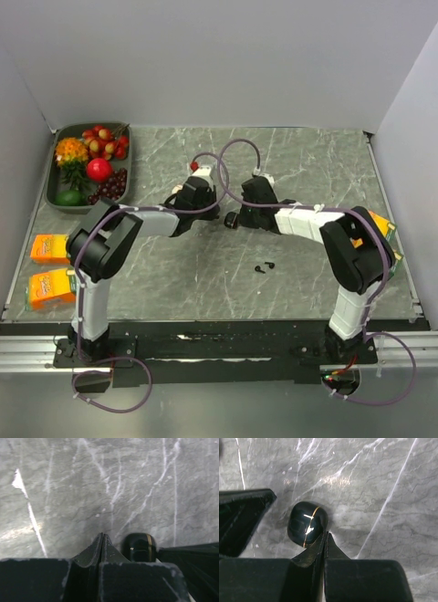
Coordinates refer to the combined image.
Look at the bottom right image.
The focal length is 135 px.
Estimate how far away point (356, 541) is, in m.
0.16
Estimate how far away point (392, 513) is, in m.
0.14
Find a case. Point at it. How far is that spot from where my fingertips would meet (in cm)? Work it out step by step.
Where the fingertips would meet: pixel (325, 536), depth ≈ 14.9 cm
Case: pixel (307, 523), depth ≈ 14.3 cm
Ahead = object depth - fingertip depth = 14.3 - 14.9 = -0.6 cm
Right of the fingertips ≈ -2.0 cm
Down from the fingertips ≈ -1.4 cm
Distance = √(ahead² + right² + down²) = √((-0.6)² + (-2.0)² + (-1.4)²) = 2.5 cm
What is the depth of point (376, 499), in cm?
14.1
